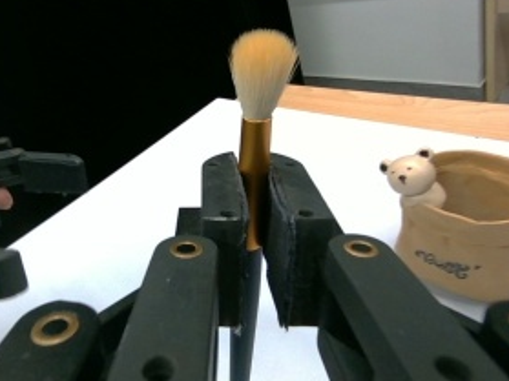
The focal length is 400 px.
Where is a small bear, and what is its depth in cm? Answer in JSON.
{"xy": [409, 172], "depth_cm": 23.7}
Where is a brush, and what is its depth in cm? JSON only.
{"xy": [265, 55], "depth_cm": 8.4}
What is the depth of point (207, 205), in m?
0.083
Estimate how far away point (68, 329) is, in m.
0.055
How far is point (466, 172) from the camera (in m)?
0.272
